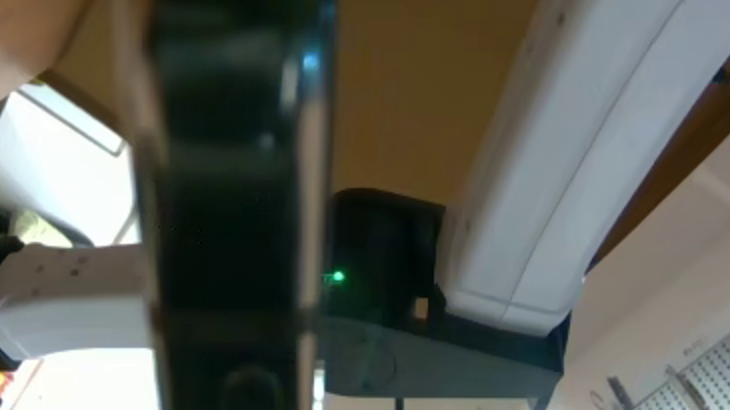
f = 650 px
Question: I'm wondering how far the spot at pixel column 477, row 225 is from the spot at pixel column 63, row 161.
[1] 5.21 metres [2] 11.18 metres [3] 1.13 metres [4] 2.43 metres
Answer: [4]

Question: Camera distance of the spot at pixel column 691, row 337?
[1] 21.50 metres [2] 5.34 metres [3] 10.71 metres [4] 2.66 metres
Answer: [4]

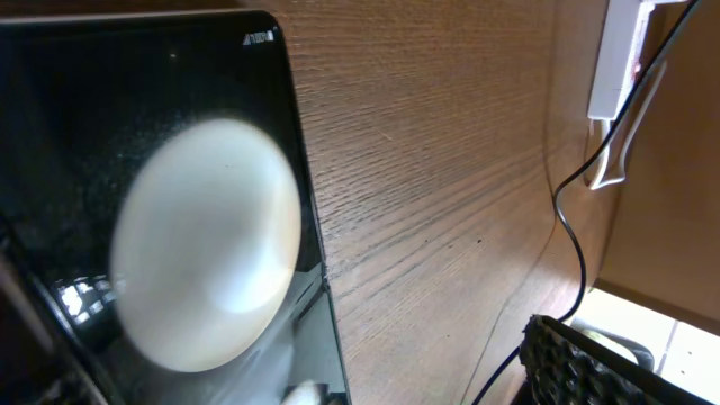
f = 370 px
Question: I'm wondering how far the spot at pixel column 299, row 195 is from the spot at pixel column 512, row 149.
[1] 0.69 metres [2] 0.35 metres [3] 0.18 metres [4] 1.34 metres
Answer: [3]

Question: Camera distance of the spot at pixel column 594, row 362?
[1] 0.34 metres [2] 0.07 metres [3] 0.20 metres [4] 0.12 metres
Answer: [2]

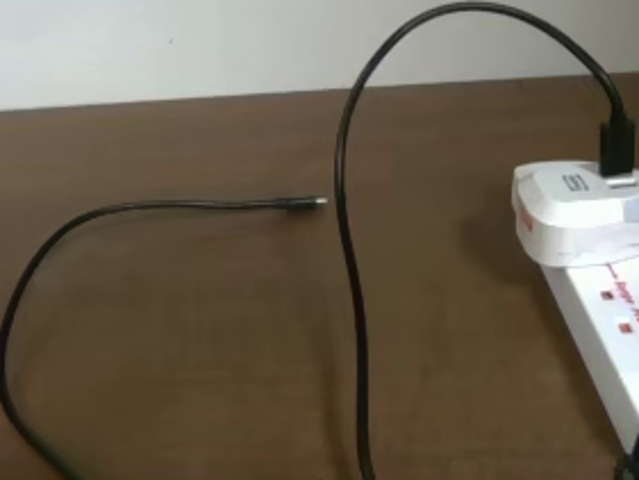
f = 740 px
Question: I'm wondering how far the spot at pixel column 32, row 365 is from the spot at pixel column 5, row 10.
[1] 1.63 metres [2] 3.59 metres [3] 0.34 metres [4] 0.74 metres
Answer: [3]

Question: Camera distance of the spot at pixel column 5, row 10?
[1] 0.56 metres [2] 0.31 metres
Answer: [1]

